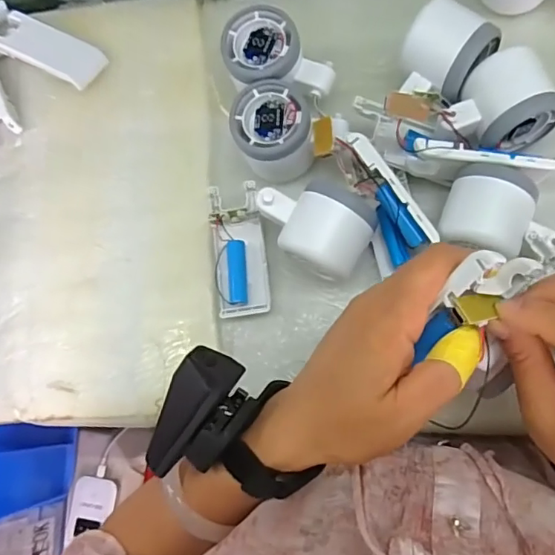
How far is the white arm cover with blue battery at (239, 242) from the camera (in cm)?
39.4
